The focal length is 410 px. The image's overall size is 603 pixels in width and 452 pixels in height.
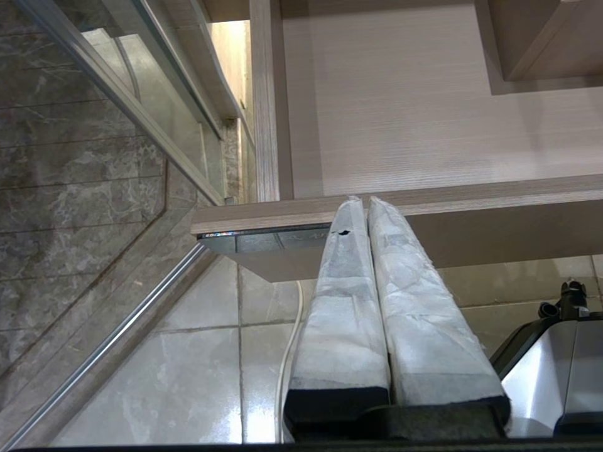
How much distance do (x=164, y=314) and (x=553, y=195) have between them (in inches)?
20.55

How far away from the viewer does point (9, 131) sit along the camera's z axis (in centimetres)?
66.5

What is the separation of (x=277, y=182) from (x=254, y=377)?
1.236 feet

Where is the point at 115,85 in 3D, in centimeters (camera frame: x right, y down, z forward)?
(-13.8, -10.4, 30.8)

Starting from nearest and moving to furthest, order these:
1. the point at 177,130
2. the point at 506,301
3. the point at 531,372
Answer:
the point at 531,372 < the point at 177,130 < the point at 506,301

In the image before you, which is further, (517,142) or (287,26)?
(287,26)

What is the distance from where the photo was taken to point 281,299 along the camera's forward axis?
1.961 ft

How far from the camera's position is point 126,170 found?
0.644m

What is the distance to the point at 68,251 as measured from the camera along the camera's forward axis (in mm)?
605

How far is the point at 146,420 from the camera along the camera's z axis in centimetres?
55.2

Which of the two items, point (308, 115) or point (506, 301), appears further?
point (506, 301)

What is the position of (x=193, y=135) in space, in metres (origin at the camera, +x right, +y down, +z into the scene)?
(-0.134, -0.111, 0.505)

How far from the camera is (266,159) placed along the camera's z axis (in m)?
0.283

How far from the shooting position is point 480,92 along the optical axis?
1.349 ft

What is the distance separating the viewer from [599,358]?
36.2 cm

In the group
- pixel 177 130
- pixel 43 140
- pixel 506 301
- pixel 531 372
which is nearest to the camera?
pixel 531 372

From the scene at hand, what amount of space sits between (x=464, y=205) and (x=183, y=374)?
19.20 inches

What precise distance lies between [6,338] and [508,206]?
655 mm

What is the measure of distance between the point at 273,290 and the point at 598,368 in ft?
1.325

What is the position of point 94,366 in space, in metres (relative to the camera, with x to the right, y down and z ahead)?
(-0.277, 0.187, 0.550)

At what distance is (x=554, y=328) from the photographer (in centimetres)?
37.0

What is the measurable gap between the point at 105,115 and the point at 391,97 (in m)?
0.479

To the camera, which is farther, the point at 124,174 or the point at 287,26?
the point at 124,174
